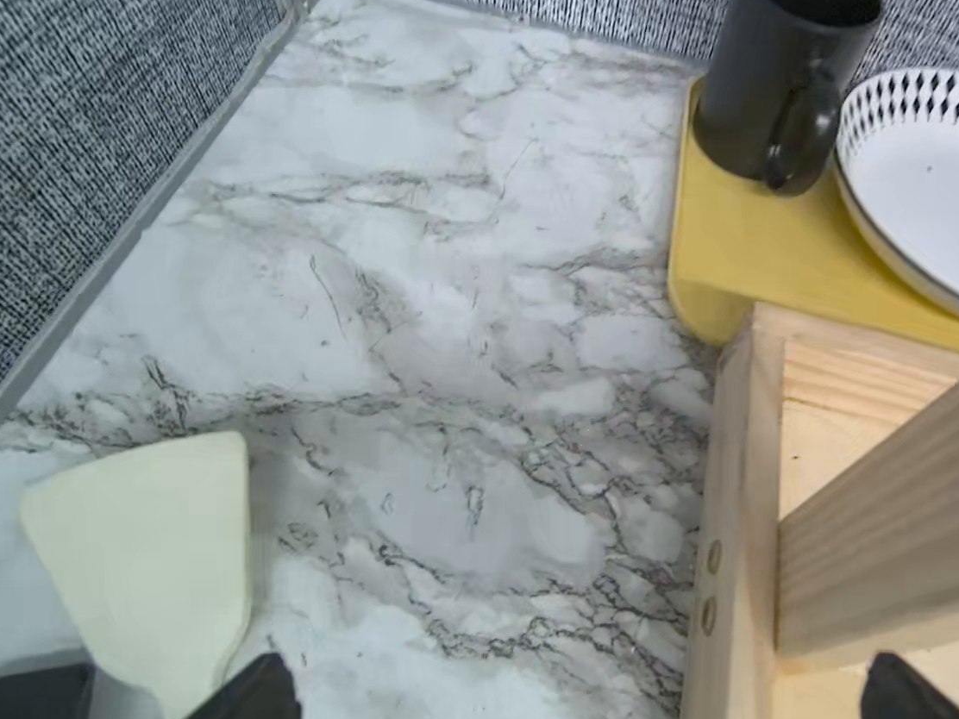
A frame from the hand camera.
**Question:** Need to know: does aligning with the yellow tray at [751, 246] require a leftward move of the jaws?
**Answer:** no

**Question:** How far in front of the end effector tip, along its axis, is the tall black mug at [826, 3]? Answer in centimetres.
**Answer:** Around 32.1 cm to go.

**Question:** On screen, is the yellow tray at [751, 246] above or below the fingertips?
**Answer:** The yellow tray at [751, 246] appears above the fingertips in the picture.

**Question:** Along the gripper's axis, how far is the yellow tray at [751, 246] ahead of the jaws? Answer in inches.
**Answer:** Roughly 10.4 in.

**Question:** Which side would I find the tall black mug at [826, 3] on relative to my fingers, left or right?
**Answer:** For the tall black mug at [826, 3], it's right.

